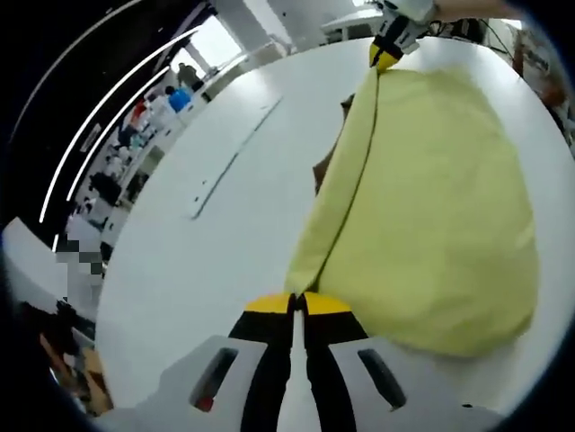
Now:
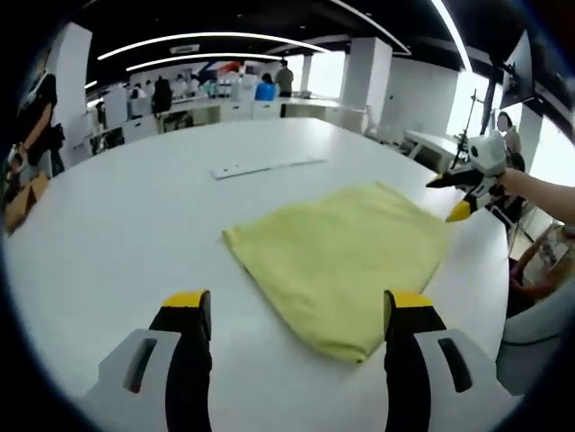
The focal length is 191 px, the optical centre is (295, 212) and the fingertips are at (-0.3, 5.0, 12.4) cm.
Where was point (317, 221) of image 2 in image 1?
[356, 175]
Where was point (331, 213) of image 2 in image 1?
[355, 146]
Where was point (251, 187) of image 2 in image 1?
[235, 192]
